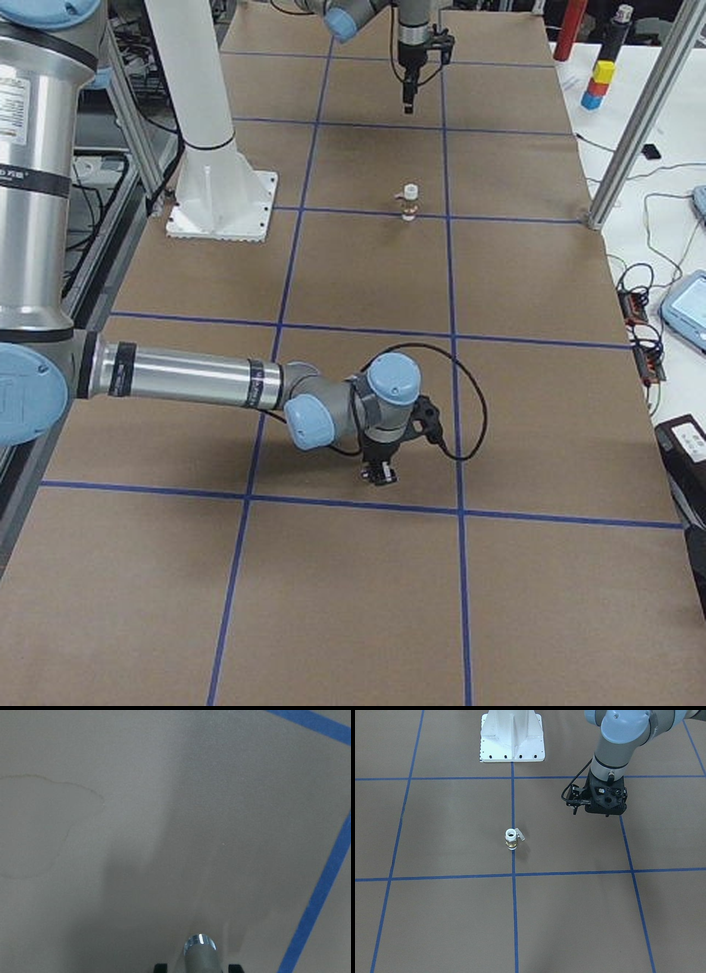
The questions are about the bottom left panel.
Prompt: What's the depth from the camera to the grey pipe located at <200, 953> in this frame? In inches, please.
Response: 6.1 inches

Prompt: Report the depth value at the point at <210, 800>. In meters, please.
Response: 0.164 meters

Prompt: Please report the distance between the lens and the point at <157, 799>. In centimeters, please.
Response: 16.4 centimeters

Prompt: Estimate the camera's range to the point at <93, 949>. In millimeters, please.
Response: 173 millimeters

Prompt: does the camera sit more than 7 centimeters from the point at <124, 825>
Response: yep

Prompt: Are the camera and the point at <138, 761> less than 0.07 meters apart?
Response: nope

